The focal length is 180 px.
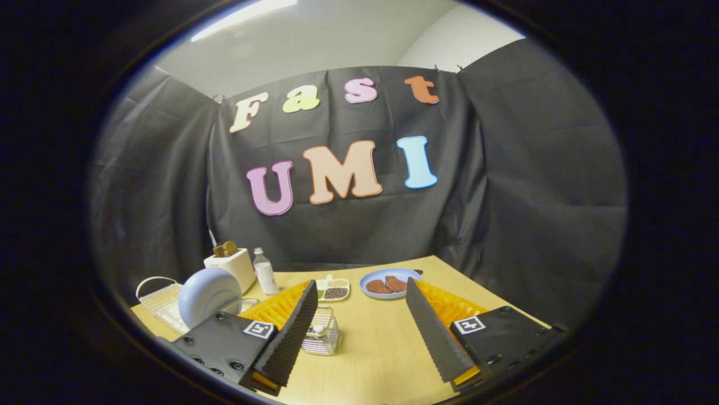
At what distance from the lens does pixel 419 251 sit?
0.847 m

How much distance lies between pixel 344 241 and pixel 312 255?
19.9cm

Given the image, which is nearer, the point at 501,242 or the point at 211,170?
the point at 501,242

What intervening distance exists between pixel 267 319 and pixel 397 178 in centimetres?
86.5

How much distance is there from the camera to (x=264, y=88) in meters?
0.847

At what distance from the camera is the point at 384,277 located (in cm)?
59.8

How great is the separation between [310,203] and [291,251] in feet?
1.038

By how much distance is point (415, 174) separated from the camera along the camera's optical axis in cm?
86.4

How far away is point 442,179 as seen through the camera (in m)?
0.841

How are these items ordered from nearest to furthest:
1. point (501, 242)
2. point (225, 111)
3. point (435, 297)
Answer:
point (435, 297)
point (501, 242)
point (225, 111)

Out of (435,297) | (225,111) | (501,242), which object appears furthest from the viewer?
(225,111)

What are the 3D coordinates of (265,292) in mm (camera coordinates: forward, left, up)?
(505, 336, -326)

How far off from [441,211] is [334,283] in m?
0.606

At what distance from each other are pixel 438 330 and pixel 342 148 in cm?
92.2

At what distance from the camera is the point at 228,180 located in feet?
2.842

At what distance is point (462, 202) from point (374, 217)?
455 mm

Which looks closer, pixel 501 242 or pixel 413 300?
pixel 413 300

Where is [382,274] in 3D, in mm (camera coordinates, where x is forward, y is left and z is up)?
(614, -64, -265)

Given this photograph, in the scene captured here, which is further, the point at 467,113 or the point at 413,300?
the point at 467,113

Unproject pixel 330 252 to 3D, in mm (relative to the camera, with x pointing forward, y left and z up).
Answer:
(910, 175, -254)

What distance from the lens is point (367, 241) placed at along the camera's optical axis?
2.942 feet

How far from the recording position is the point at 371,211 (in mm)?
886

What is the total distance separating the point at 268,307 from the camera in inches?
3.57
